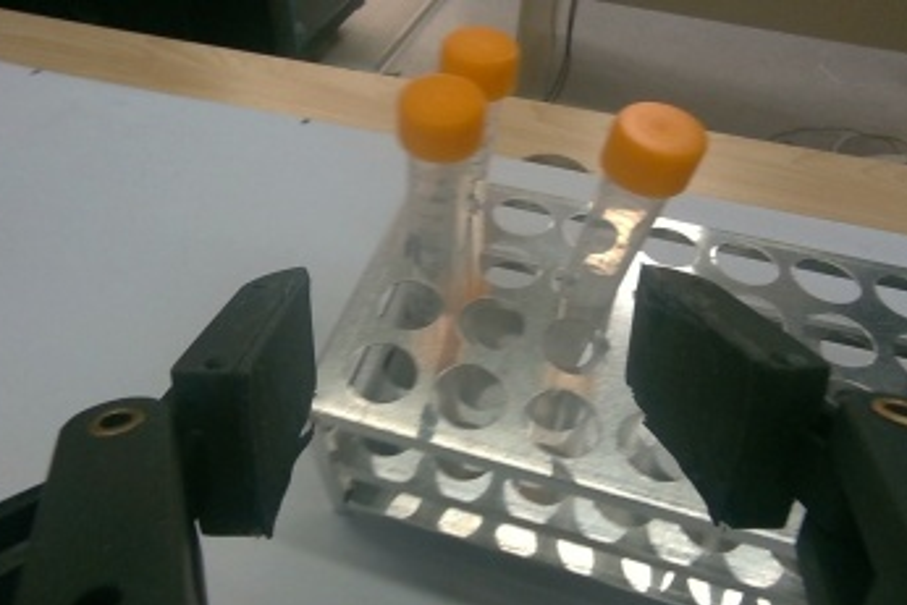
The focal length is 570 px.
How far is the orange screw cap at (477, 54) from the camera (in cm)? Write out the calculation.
True size ≈ 2.0 cm
Edges: (449, 37), (516, 78)
Apparent size = √((516 − 449)² + (78 − 37)²) = 79 px
Distance from the camera = focal length × true size ÷ apparent size = 570 × 2.0 ÷ 79 = 14.4 cm
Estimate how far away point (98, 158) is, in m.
0.324
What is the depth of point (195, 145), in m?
0.332
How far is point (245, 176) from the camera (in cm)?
31.4
